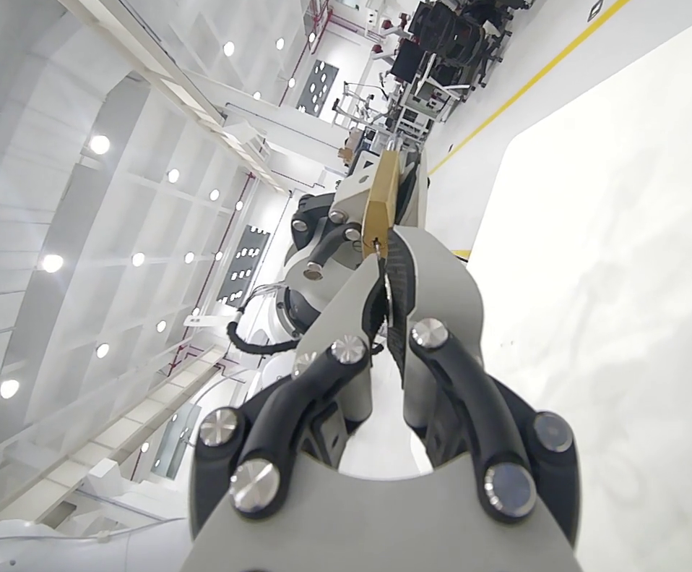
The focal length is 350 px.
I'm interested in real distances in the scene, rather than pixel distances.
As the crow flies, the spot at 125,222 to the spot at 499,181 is 5.22 metres.
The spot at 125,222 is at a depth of 4.65 metres.
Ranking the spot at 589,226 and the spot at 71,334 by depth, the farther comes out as the spot at 71,334.
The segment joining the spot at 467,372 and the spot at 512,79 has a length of 3.58 metres.
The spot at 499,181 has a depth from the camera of 0.59 metres.
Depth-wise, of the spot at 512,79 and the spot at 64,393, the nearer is the spot at 512,79.
